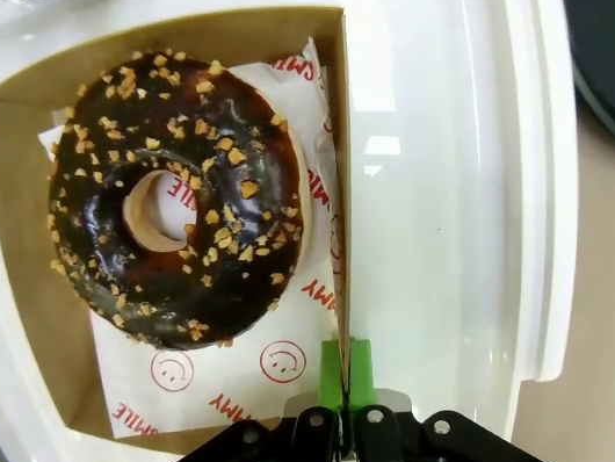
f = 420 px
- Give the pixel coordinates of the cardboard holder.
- [17, 215]
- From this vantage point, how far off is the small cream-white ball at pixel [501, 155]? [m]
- Not in this picture
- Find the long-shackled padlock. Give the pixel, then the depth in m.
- Not in this picture
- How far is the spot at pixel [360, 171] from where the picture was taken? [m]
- About 0.137 m
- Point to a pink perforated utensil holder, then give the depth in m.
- Not in view
